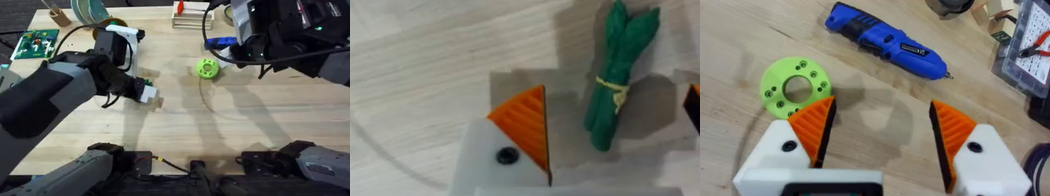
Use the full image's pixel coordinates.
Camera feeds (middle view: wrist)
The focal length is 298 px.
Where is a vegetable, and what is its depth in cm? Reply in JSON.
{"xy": [620, 73], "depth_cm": 19.8}
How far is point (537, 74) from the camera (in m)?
0.219
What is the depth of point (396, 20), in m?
0.204
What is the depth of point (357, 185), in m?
0.248
